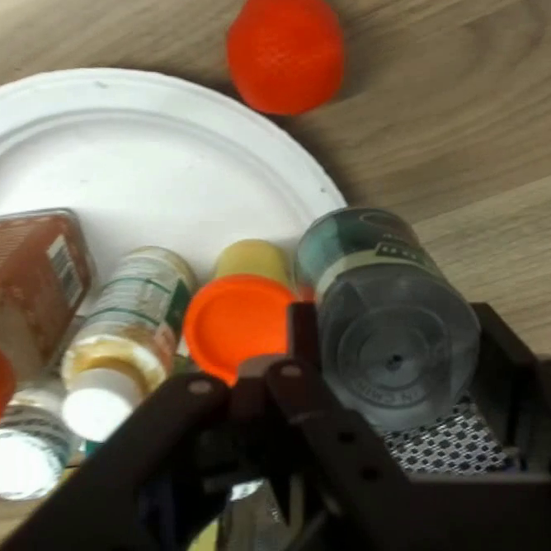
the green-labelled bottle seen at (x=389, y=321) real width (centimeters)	3.6
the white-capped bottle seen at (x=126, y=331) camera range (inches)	9.2
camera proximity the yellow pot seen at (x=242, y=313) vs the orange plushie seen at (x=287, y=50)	orange plushie
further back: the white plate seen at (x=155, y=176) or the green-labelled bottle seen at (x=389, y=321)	white plate
